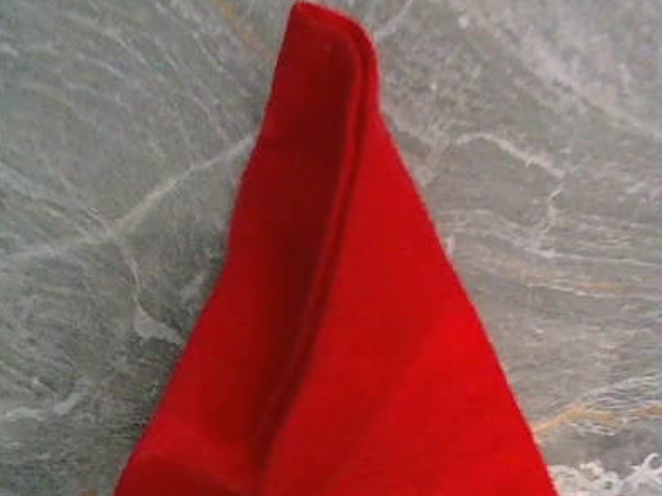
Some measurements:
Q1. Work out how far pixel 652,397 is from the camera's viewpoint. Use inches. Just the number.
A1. 4.9

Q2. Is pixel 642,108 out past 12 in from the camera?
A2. nope

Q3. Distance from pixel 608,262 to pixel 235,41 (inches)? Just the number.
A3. 3.1

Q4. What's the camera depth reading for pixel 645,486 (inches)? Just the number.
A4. 4.8

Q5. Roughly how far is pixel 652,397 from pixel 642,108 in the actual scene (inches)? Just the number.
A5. 2.2

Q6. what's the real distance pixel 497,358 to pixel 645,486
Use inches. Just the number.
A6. 1.7

